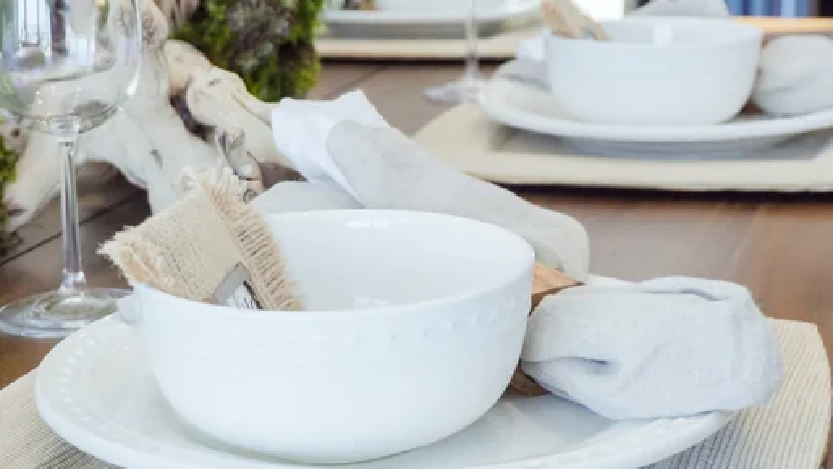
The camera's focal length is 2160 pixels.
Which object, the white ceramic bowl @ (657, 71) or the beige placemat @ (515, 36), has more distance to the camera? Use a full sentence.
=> Comparing the white ceramic bowl @ (657, 71) with the beige placemat @ (515, 36), the object at greater depth is the beige placemat.
